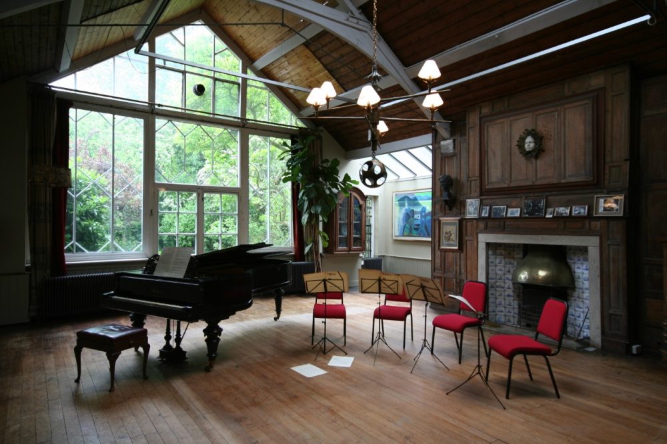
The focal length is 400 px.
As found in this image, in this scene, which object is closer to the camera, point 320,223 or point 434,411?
point 434,411

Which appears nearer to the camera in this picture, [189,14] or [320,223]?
[189,14]

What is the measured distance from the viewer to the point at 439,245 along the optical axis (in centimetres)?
704

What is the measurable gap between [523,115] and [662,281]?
270 cm

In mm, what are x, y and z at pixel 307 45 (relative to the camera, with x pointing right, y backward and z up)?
(-480, -7332, 3215)

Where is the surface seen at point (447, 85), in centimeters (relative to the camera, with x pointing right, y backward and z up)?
(155, -546, 186)

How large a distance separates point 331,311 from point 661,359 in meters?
3.77

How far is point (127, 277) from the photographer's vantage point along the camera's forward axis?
445 cm

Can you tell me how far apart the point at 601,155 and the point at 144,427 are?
5582 millimetres

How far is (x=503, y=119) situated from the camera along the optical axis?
601 cm

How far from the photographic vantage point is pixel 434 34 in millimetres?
5609

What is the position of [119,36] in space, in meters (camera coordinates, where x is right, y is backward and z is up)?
(-3.48, -6.55, 3.03)

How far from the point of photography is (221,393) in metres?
3.56

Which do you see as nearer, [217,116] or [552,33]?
[552,33]

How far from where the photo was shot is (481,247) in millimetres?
6320

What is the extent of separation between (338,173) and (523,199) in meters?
4.17

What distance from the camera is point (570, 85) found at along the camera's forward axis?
526 centimetres

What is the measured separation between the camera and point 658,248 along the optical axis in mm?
4656

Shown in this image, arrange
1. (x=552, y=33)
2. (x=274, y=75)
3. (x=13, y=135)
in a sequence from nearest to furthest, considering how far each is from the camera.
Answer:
(x=552, y=33)
(x=13, y=135)
(x=274, y=75)

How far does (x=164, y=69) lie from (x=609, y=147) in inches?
282

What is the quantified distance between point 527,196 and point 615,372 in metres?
2.46

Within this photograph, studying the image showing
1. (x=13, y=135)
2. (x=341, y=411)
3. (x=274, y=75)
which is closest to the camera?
(x=341, y=411)

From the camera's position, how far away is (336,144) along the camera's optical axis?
952 centimetres
